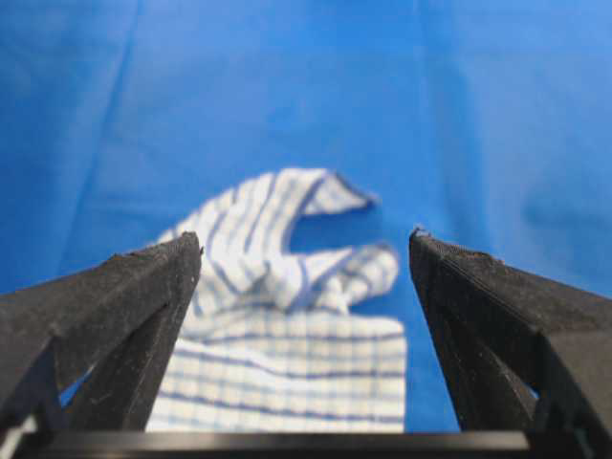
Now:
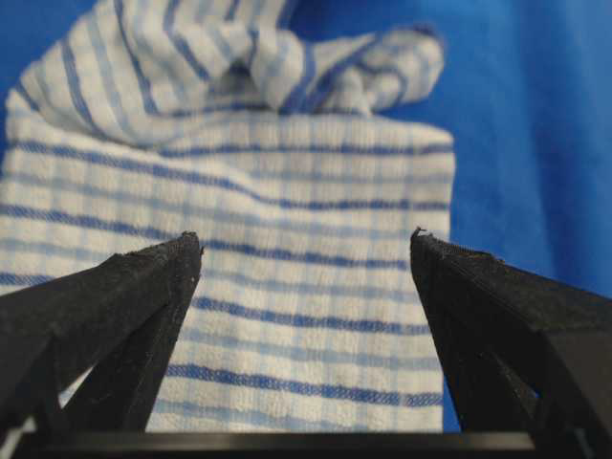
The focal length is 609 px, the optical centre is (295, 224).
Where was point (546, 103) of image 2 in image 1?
hidden
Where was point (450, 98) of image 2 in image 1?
[409, 302]
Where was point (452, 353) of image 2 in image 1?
on the gripper
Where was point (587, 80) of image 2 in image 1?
hidden
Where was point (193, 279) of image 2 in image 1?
on the gripper
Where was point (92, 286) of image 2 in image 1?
on the gripper
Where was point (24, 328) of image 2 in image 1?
on the gripper
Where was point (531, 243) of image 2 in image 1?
hidden
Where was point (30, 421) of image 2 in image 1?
on the gripper
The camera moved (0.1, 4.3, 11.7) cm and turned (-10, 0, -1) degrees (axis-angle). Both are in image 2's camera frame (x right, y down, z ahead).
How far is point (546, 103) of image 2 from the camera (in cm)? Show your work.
In image 1: hidden, so can't triangulate
Depth ≈ 29.1 cm
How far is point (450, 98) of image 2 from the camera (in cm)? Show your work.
In image 1: (409, 302)
Lens distortion: small
With the camera's turn undone = (409, 302) rotated by (10, 0, 1) degrees = (408, 197)
Shift in y = 197 − 98 = 99 px
Pixels from centre = 197 − 224 = -27 px
Depth = (focal length × move down − pixels from centre × move ahead) / shift = (609 × 4.3 − (-27) × 11.7) / 99 = (2618.7 − (-315.9)) / 99 = 2934.6 / 99 = 29.6 cm
